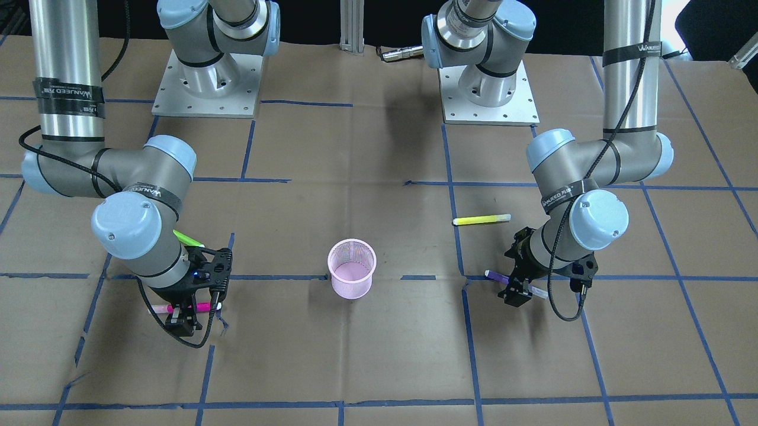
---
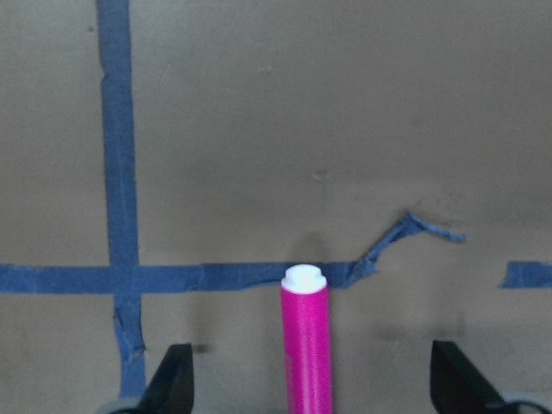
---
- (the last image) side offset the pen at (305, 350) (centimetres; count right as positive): -0.3
